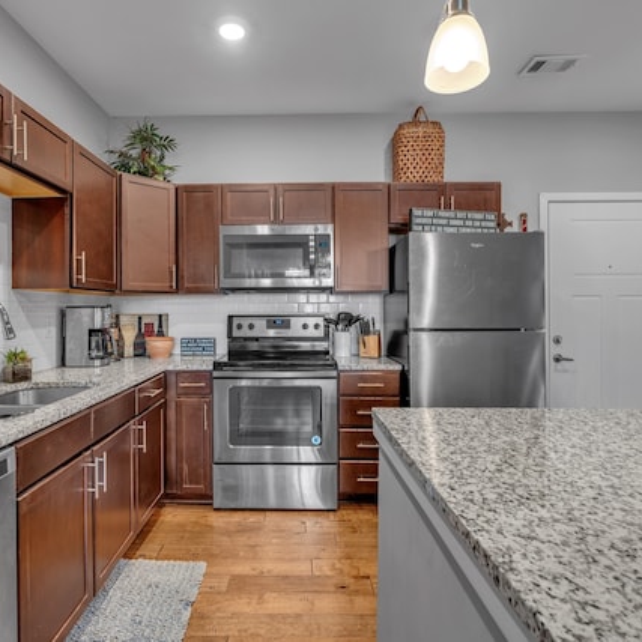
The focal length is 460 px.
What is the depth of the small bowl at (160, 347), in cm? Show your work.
Edge pixels: (145, 347), (174, 347)
True span ≈ 20.2 cm
Apparent span = 174 - 145 = 29 px
Distance from the camera = focal length * true span / apparent span = 460 * 20.2 / 29 = 320.4 cm
